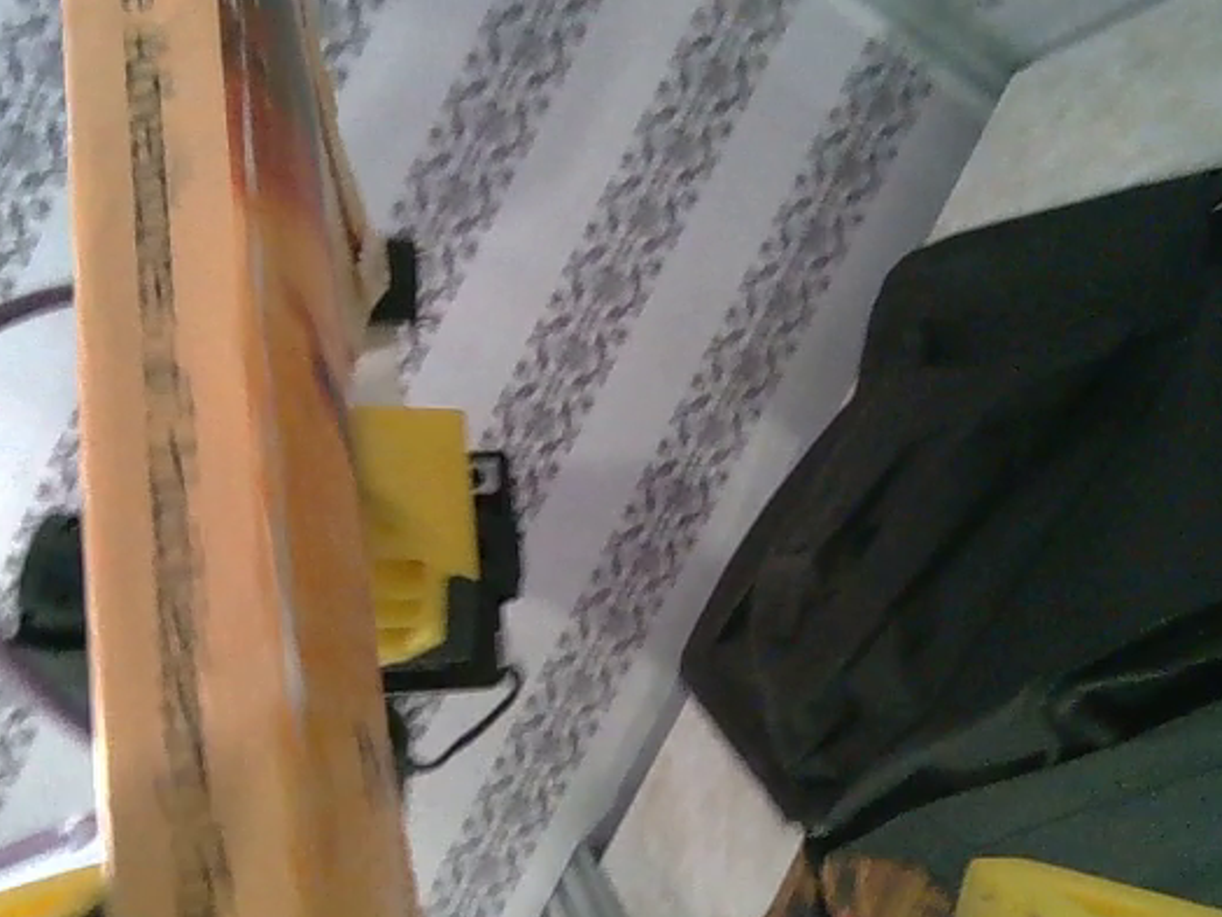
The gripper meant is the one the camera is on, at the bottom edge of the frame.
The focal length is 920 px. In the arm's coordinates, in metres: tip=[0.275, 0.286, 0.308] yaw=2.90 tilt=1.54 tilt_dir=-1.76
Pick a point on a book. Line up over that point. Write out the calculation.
Book: at (213, 572)
Going straight down, the gripper lands at: (568, 907)
Offset right in the image ≈ 0.013 m, ignoring height (the point only appears left of the landing spot because of the viewpoint)
Offset up in the image ≈ 0.008 m
Image right, in the arm's axes = (cos(yaw), sin(yaw)) = (cos(2.90), sin(2.90)) = (-0.971, 0.239)
Image up, in the arm's axes = (-sin(yaw), cos(yaw)) = (-0.239, -0.971)
Move = offset right × image right + offset up × image up = 0.013 × (-0.971, 0.239) + 0.008 × (-0.239, -0.971) = (-0.015, -0.005) m
Goal = tip + move = (0.275, 0.286) + (-0.015, -0.005) = (0.260, 0.281) m
Distance to move = √((-0.015)² + (-0.005)²) = 0.016 m
Lined up before moving (within 0.02 m)? 0.016 < 0.02, so yes
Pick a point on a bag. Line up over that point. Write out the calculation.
Bag: at (1078, 458)
Going straight down, the gripper lands at: (568, 907)
Offset right in the image ≈ 0.050 m
Offset up in the image ≈ 0.249 m
Image right, in the arm's axes = (cos(yaw), sin(yaw)) = (cos(2.90), sin(2.90)) = (-0.971, 0.239)
Image up, in the arm's axes = (-sin(yaw), cos(yaw)) = (-0.239, -0.971)
Move = offset right × image right + offset up × image up = 0.050 × (-0.971, 0.239) + 0.249 × (-0.239, -0.971) = (-0.108, -0.230) m
Goal = tip + move = (0.275, 0.286) + (-0.108, -0.230) = (0.167, 0.056) m
Distance to move = √((-0.108)² + (-0.230)²) = 0.254 m
Lined up before moving (within 0.02 m)? 0.254 ≥ 0.02, so no
